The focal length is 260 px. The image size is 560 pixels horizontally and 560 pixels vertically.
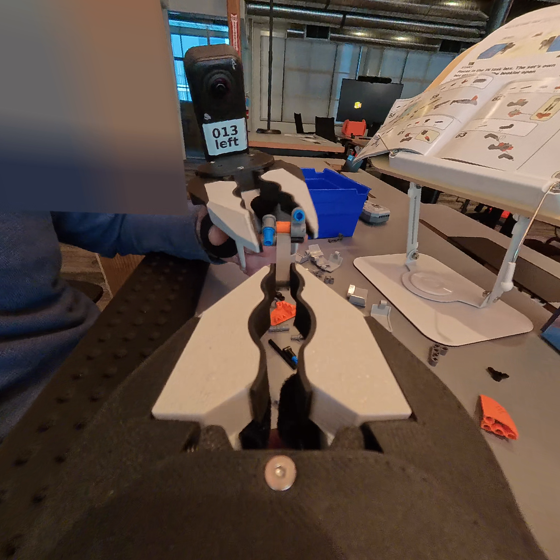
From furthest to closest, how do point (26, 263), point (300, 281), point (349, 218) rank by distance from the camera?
1. point (349, 218)
2. point (26, 263)
3. point (300, 281)

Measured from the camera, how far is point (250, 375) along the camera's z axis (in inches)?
2.82

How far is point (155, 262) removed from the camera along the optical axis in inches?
15.40

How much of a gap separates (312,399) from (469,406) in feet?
0.823

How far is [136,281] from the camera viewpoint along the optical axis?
346mm

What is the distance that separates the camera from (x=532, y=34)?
339 millimetres

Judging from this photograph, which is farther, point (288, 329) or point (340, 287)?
point (340, 287)

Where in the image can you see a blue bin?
[336,202]

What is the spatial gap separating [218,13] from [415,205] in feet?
20.844

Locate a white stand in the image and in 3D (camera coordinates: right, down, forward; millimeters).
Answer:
[444, 300], at (235, 31, 369)

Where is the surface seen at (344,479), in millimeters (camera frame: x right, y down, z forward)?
(12, 37, 47)

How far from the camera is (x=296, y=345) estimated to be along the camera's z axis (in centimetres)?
29.2

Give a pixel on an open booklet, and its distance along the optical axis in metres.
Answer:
(495, 114), 0.303 metres

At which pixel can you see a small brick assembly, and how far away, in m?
[283, 229], 0.152 m

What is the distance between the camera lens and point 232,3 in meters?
3.846

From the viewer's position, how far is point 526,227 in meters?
0.276

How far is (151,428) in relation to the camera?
5.9 centimetres

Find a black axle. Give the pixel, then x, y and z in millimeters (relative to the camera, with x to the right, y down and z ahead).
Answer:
(282,352), at (3, 79, 275)

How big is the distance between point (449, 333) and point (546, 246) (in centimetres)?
252.5

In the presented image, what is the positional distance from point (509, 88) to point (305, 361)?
0.426 m

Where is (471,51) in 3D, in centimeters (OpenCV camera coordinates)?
(27.6, -32.6, 39.0)

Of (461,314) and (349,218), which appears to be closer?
(461,314)
